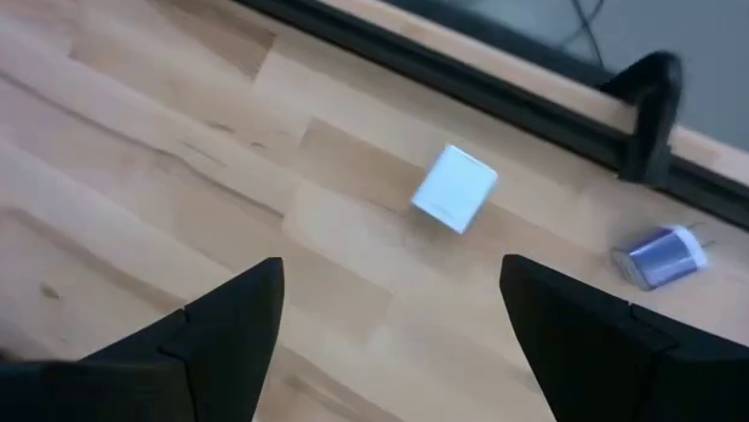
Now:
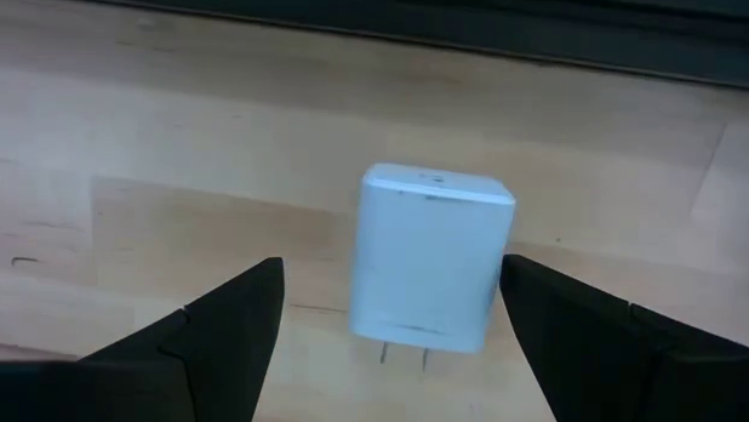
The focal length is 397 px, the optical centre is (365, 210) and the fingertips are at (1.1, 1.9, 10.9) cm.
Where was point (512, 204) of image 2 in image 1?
[496, 175]
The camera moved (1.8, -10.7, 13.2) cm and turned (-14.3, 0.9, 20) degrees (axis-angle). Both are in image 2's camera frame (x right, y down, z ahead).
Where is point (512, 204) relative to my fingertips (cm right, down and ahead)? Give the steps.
In image 1: (496, 175)
Lens distortion: small
Corrected for the turn = (496, 175) rotated by (14.3, -0.9, -20) degrees = (459, 27)
Parallax in y = 27 - 204 = -177 px
Pixels from centre = 27 - 210 = -183 px
Depth = (focal length * move down - pixels from centre * move ahead) / parallax = (397 * (-10.7) - (-183) * 13.2) / (-177) = (-4247.9 - (-2415.6)) / (-177) = -1832.3 / (-177) = 10.4 cm
Right of the camera = (x - centre x) * depth / focal length = (512 - 365) * 10.4 / 397 = 3.9 cm
Down from the camera = (y - centre y) * depth / focal length = (204 - 210) * 10.4 / 397 = -0.2 cm
Offset = (right, down, depth) - fingertips = (3.9, -0.2, 10.4) - (1.1, 1.9, 10.9) = (2.8, -2.1, -0.5) cm
If I closed now, would that point be between the fingertips? no
